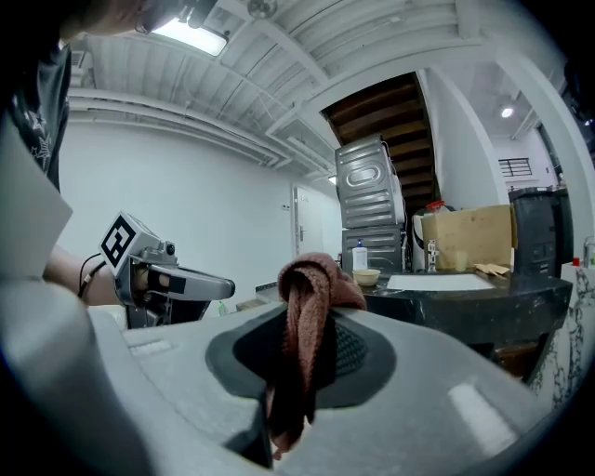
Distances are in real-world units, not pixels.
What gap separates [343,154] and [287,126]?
1.231 metres

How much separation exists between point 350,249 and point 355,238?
115mm

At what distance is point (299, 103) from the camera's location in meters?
1.277

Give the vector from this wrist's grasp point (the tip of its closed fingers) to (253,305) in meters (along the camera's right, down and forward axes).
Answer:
(-0.679, 0.989, 1.767)

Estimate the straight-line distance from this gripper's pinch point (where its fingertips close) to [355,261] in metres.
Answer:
0.840

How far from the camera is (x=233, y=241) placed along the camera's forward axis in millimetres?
2007

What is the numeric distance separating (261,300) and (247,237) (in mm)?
1027

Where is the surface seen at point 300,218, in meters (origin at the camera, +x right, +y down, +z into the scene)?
(0.013, -0.339, 3.070)

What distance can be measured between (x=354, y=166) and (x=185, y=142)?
7.565 ft

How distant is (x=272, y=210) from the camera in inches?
101.75

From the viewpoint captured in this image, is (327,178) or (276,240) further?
(327,178)

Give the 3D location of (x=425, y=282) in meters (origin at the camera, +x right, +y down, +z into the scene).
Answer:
(0.569, 0.218, 0.496)

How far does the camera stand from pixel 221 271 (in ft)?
5.995

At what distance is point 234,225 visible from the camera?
6.683 feet

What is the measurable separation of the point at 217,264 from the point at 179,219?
782 mm

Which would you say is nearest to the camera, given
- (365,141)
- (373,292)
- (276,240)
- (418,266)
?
(373,292)

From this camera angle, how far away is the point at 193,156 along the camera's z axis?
5.222 feet

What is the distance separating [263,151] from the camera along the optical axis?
82.50 inches

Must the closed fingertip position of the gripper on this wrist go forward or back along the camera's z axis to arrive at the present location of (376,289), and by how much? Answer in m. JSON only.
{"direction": "forward", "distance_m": 0.359}

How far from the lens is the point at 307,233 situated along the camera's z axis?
3.195 metres

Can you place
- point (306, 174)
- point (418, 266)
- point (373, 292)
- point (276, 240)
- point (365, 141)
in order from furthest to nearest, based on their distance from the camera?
1. point (306, 174)
2. point (276, 240)
3. point (418, 266)
4. point (365, 141)
5. point (373, 292)

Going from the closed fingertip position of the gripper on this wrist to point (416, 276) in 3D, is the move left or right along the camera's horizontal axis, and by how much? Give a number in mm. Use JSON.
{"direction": "right", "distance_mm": 616}

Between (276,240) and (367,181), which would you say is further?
(276,240)

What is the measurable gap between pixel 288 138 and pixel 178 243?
214.7 centimetres

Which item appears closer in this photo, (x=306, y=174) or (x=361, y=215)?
(x=361, y=215)

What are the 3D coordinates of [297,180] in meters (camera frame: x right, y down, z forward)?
(-0.052, -1.244, 3.141)

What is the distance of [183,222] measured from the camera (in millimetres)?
1509
